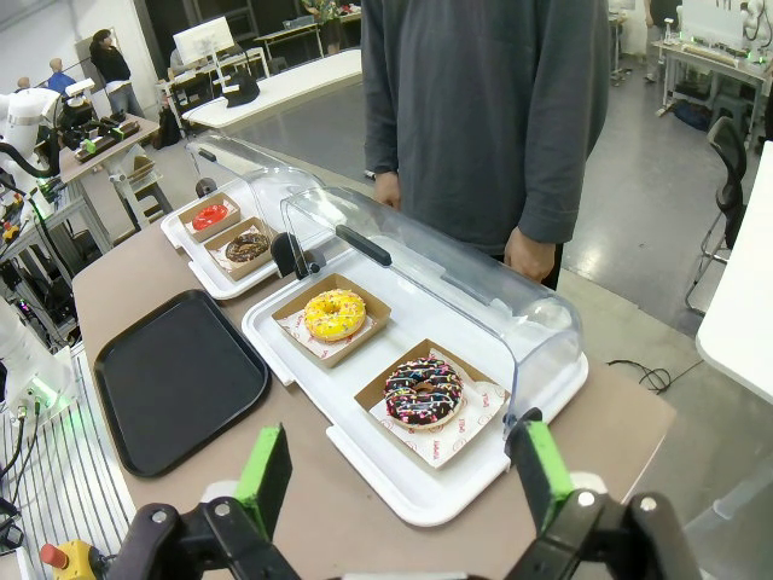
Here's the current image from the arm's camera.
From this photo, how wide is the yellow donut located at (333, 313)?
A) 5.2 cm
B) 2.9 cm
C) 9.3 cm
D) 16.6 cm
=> C)
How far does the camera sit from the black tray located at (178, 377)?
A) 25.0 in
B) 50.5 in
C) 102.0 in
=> A)
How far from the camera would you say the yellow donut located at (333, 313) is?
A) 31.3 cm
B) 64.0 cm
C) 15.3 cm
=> B)
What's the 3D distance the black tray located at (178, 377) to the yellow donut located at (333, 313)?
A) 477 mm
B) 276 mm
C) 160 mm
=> B)
